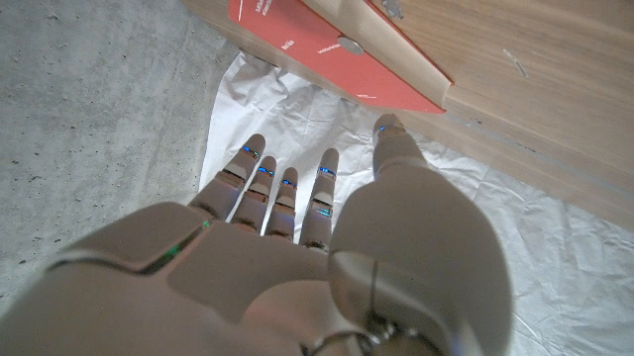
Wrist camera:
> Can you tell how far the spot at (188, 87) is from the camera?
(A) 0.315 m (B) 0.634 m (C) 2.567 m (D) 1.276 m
(B) 0.634 m
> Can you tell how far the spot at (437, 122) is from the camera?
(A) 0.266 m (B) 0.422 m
(B) 0.422 m
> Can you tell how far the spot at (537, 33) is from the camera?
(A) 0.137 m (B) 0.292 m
(A) 0.137 m
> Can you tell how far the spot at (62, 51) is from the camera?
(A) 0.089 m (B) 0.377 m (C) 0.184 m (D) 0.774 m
(B) 0.377 m
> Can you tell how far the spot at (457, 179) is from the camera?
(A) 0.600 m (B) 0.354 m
(A) 0.600 m
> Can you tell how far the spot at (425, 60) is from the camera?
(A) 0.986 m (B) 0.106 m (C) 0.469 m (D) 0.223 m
(D) 0.223 m
